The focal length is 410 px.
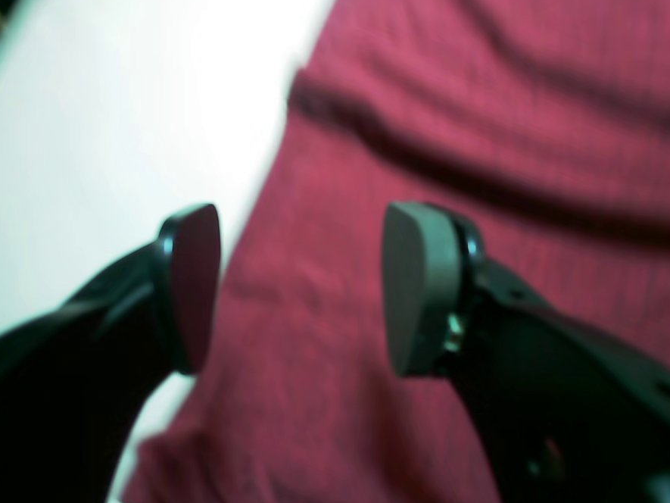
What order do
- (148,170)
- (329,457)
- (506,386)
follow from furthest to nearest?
(148,170)
(329,457)
(506,386)

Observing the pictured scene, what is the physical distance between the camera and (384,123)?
7.82 inches

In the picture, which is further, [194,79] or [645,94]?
[194,79]

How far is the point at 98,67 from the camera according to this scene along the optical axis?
25.9cm

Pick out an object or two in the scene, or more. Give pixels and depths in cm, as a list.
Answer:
- t-shirt [534,130]: 18.3 cm

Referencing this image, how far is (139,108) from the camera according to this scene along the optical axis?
0.239 metres

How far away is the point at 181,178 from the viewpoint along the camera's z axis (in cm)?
21.6

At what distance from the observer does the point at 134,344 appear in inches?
3.06

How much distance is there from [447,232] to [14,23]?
380mm

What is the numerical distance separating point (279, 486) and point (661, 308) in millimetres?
157

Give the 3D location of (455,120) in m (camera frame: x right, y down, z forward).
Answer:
(0.054, -0.059, 0.191)

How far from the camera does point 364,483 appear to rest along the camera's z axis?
6.15 inches

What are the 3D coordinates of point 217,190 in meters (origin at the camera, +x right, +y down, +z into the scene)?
(-0.061, -0.031, 0.208)

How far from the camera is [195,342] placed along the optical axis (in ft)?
0.306

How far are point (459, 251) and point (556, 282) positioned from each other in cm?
9.9

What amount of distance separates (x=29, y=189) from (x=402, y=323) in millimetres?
253

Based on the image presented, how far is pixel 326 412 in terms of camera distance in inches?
6.56

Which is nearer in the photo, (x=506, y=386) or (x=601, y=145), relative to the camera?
(x=506, y=386)
